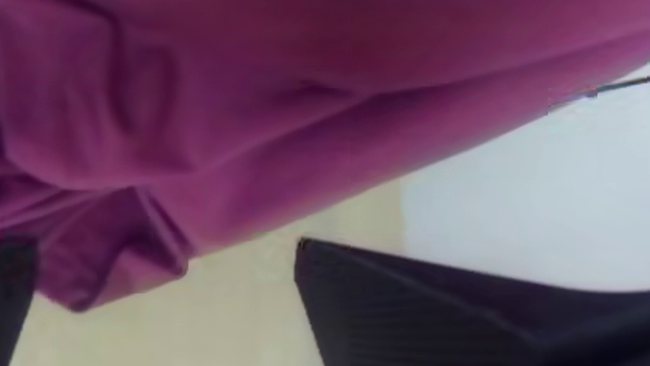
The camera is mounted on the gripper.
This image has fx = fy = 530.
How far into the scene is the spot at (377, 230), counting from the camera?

Roughly 57.7 cm.

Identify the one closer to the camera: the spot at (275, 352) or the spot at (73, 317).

The spot at (73, 317).

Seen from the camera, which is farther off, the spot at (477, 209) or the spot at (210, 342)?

The spot at (477, 209).

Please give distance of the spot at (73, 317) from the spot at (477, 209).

Roughly 128.9 cm.

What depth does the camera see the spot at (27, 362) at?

Roughly 18.5 cm.

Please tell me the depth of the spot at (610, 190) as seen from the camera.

Roughly 120.8 cm.

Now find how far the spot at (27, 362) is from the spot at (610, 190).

Roughly 132.9 cm.

